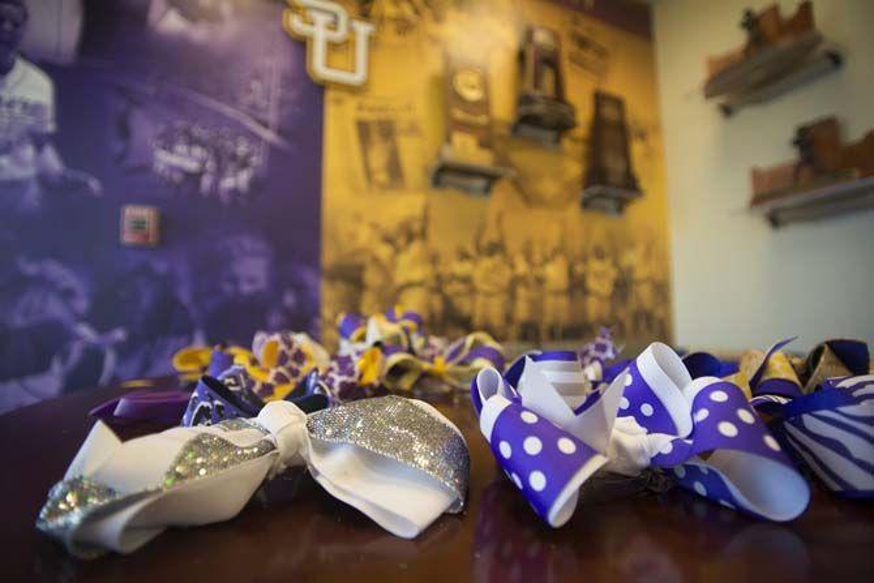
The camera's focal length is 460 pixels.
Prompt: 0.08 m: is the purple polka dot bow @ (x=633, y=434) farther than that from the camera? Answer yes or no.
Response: yes

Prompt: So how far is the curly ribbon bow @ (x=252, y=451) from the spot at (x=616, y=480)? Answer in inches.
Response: about 5.8 in

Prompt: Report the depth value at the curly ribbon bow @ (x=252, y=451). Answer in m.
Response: about 0.171 m

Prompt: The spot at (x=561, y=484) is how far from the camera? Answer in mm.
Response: about 151 mm

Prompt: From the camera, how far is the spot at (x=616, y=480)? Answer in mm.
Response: about 196 mm

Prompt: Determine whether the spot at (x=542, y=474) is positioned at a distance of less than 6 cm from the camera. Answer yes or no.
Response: no

